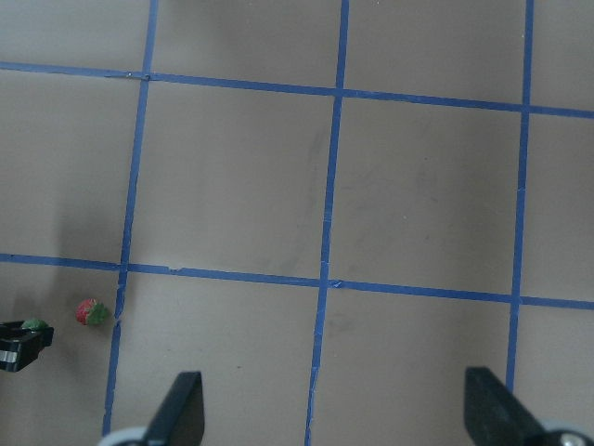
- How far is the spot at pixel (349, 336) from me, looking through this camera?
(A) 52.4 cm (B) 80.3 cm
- A
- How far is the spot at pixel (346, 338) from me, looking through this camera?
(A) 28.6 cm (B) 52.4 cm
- B
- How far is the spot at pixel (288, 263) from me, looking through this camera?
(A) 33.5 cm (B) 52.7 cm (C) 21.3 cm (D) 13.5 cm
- B
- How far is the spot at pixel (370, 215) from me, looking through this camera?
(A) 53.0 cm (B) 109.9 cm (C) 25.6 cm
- A
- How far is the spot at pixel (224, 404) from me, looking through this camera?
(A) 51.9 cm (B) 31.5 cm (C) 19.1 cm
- A
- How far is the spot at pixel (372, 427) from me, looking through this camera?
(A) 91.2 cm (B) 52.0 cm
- B
